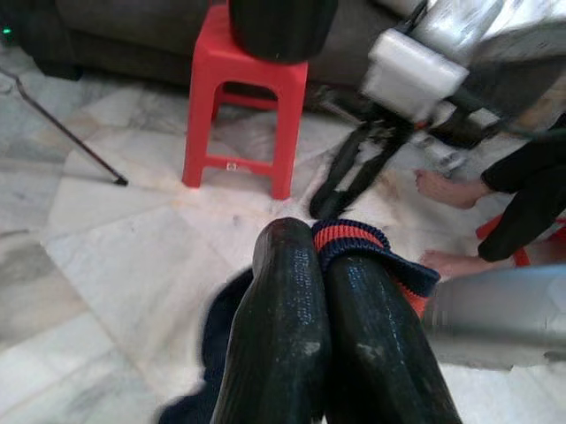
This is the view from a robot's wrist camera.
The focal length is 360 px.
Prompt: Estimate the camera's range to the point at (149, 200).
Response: 102.0 centimetres

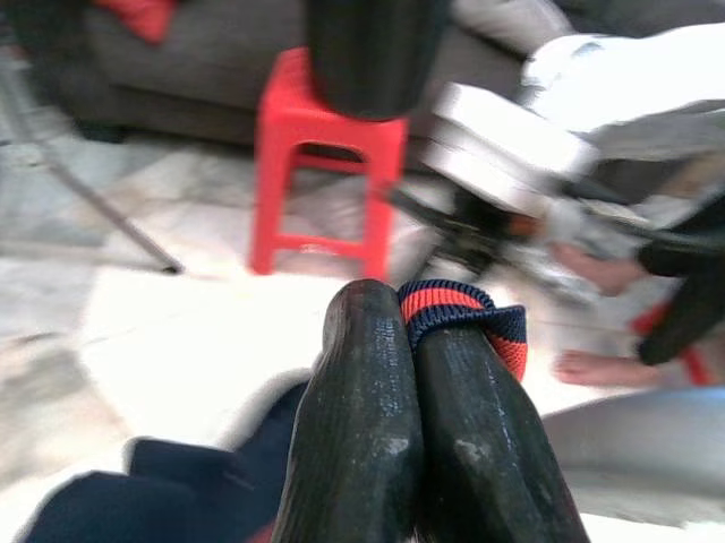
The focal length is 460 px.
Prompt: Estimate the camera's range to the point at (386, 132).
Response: 88.0 centimetres

